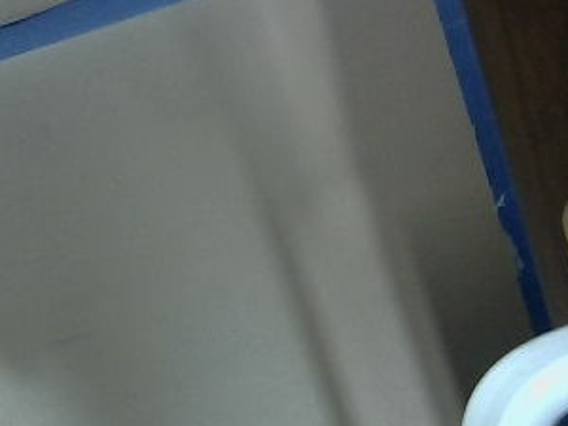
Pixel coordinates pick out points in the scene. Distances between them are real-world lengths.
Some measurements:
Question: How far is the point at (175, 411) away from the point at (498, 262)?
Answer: Around 11.9cm

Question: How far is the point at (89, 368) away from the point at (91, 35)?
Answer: Around 10.0cm

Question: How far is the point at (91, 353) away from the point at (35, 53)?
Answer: Around 9.1cm

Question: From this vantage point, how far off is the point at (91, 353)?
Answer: Around 26.9cm

